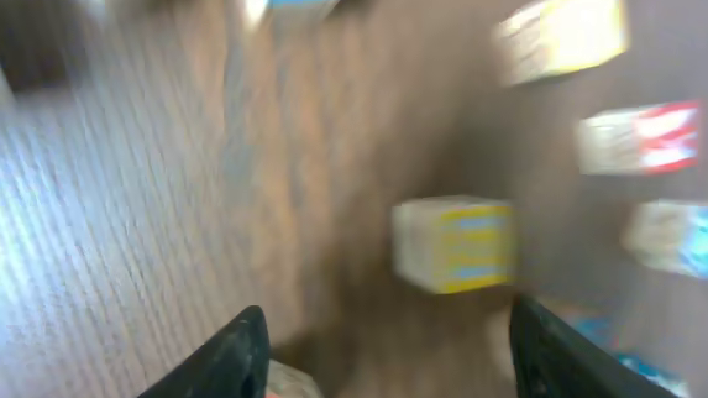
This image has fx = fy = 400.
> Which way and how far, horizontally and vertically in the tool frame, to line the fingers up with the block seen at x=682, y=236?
Right: 15.6 cm; down: 3.5 cm.
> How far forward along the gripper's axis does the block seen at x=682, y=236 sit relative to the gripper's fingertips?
10.4 cm.
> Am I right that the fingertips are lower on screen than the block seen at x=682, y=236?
Yes.
